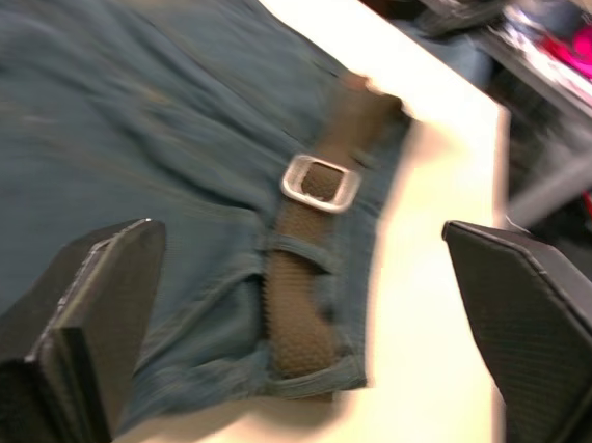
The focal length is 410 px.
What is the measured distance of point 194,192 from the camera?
25.3 centimetres

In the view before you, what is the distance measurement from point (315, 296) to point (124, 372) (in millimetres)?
157

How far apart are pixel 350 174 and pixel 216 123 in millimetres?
107

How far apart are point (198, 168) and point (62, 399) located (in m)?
0.22

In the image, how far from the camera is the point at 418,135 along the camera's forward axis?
43.9 cm

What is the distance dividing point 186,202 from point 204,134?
67 mm

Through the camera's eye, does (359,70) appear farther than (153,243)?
Yes

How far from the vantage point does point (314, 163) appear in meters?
0.30

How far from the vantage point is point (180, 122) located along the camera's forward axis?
286 millimetres

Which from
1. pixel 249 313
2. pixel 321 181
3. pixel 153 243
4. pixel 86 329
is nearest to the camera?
pixel 86 329

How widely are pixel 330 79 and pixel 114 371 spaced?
39.7 cm

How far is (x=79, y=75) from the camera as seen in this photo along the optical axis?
0.889ft

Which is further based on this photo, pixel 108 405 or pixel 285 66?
pixel 285 66

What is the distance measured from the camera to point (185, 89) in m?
0.31

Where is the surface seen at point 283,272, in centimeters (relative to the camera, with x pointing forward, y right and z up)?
(22.7, -0.7, -2.8)

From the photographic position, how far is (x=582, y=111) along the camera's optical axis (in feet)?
2.69

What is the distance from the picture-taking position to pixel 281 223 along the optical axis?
0.26 metres

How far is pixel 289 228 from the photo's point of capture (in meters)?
0.25

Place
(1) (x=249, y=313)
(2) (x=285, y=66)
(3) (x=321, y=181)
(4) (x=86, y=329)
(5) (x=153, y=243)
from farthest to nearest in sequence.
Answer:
(2) (x=285, y=66) > (3) (x=321, y=181) > (1) (x=249, y=313) > (5) (x=153, y=243) > (4) (x=86, y=329)

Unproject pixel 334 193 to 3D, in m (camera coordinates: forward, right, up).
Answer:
(0.287, 0.027, 0.020)

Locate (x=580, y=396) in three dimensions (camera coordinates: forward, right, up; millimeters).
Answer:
(60, 41, -25)

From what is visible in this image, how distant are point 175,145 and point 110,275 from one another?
21.8cm

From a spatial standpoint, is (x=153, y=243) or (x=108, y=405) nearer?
(x=108, y=405)
